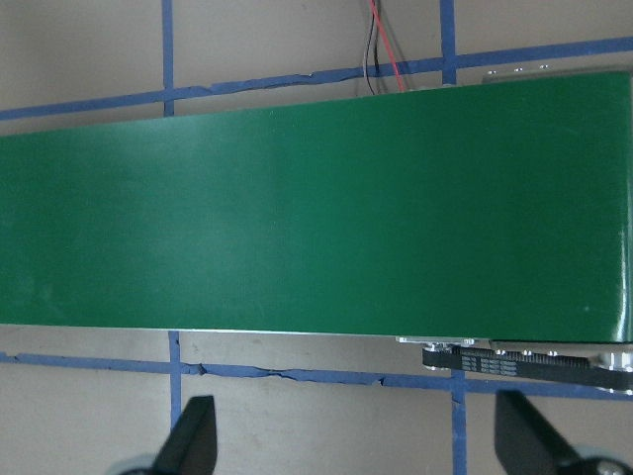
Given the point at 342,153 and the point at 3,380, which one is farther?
the point at 3,380

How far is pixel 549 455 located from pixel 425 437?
262mm

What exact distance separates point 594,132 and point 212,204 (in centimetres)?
24.2

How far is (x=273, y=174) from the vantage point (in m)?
0.309

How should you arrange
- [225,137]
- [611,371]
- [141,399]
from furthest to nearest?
[141,399] > [225,137] > [611,371]

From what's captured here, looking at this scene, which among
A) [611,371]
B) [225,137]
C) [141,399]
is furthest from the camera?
[141,399]

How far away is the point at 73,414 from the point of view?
0.436m

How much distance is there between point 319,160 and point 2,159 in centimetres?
26.3

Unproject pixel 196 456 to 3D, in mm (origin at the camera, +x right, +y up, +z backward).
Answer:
(-33, -59, -123)

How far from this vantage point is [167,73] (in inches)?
16.03

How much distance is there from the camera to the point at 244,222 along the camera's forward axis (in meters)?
0.314

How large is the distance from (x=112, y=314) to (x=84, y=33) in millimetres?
274

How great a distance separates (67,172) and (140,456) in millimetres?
260

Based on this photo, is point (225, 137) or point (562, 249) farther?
point (225, 137)

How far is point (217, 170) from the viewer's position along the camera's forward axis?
31.9cm

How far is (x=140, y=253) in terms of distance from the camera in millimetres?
335

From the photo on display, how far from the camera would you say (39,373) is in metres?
0.447

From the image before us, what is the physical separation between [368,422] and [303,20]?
32.8cm

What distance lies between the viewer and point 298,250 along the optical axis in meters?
0.304

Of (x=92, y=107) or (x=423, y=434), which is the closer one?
(x=423, y=434)

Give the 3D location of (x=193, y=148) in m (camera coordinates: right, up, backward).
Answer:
(-0.090, 0.062, -0.323)

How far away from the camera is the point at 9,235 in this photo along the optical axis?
365mm

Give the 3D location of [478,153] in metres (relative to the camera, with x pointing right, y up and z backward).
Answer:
(0.095, 0.050, -0.275)
